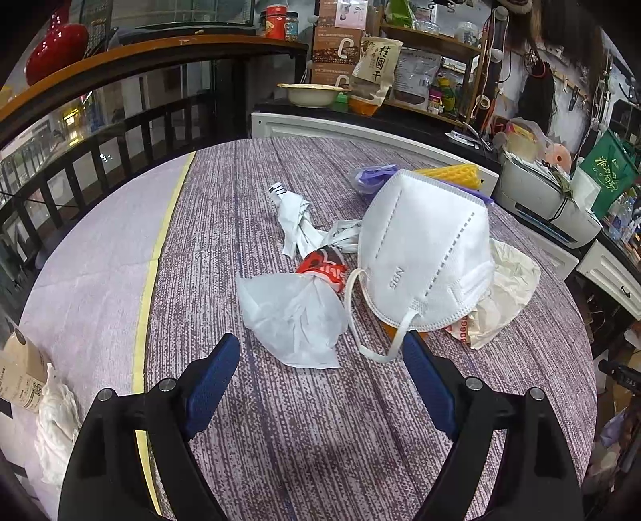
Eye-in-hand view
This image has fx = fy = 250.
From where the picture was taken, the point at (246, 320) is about 141 mm away.
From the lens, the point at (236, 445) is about 113 mm away.
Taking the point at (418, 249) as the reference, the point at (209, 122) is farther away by 954 mm.
